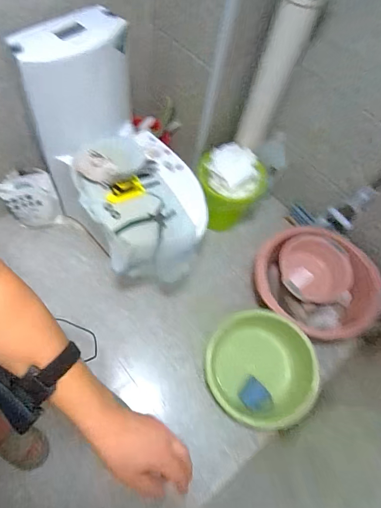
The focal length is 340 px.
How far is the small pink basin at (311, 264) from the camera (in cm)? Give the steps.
Opposite edges: (279, 270), (353, 270)
Physical span: about 27.8 cm
Apparent span = 353 - 279 = 74 px
Depth = focal length * physical span / apparent span = 340 * 27.8 / 74 = 127.7 cm
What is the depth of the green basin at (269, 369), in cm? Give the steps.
Opposite edges: (262, 308), (262, 430)
Physical span: about 39.6 cm
Apparent span = 430 - 308 = 122 px
Depth = focal length * physical span / apparent span = 340 * 39.6 / 122 = 110.4 cm
